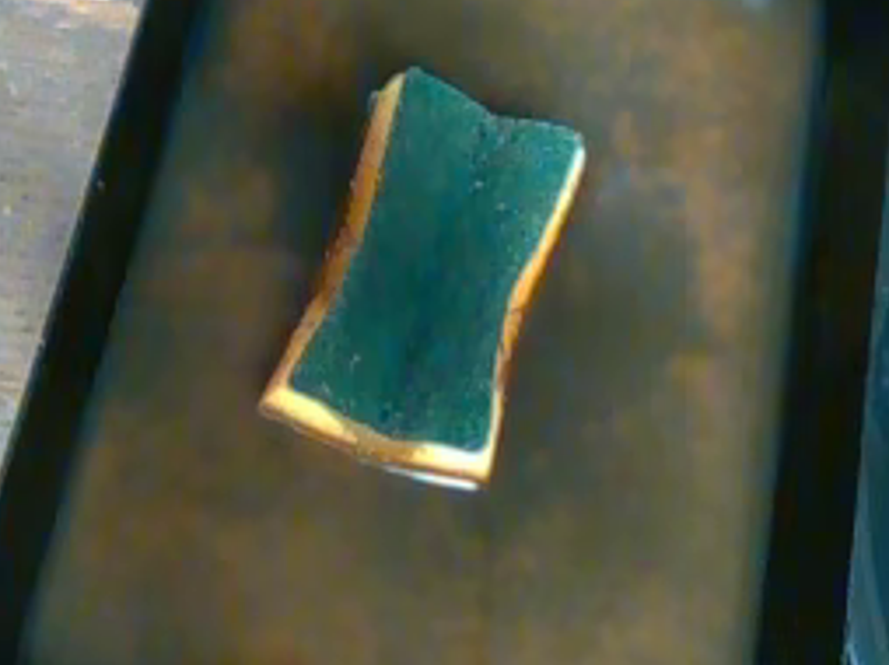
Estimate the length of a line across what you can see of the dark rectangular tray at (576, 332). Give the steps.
Actual size ~ 19.0 cm
Edge pixels: (75, 236), (862, 388)
Size in the image = sqrt((862 - 75)**2 + (388 - 236)**2) = 802 px
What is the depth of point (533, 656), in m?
0.278
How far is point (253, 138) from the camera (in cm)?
29.9
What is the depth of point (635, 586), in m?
0.286
